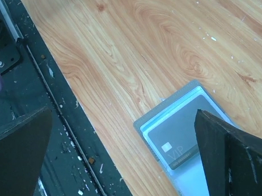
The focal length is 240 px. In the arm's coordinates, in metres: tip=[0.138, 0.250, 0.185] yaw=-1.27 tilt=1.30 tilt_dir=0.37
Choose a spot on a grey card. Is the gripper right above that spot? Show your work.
Grey card: at (176, 142)
Where the gripper would land: (161, 152)
Gap right in the picture ≈ 0.019 m
Gap up in the picture ≈ 0.011 m
Picture right, in the arm's axes = (cos(yaw), sin(yaw)) = (cos(-1.27), sin(-1.27)) = (0.296, -0.955)
Picture up, in the arm's axes = (-sin(yaw), cos(yaw)) = (0.955, 0.296)
Move = gap right × picture right + gap up × picture up = 0.019 × (0.296, -0.955) + 0.011 × (0.955, 0.296) = (0.016, -0.015) m
Goal = tip + move = (0.138, 0.250) + (0.016, -0.015) = (0.154, 0.235) m
Length of the move = √(0.016² + (-0.015)²) = 0.022 m
Lined up (within 0.02 m)? 0.022 ≥ 0.02, so no
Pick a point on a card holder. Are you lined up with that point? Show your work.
Card holder: at (197, 190)
Where the gripper would land: (161, 152)
Gap right in the picture ≈ 0.039 m
Gap up in the picture ≈ -0.043 m
Picture right, in the arm's axes = (cos(yaw), sin(yaw)) = (cos(-1.27), sin(-1.27)) = (0.296, -0.955)
Picture up, in the arm's axes = (-sin(yaw), cos(yaw)) = (0.955, 0.296)
Move = gap right × picture right + gap up × picture up = 0.039 × (0.296, -0.955) + (-0.043) × (0.955, 0.296) = (-0.030, -0.050) m
Goal = tip + move = (0.138, 0.250) + (-0.030, -0.050) = (0.108, 0.200) m
Length of the move = √((-0.030)² + (-0.050)²) = 0.058 m
Lined up (within 0.02 m)? 0.058 ≥ 0.02, so no
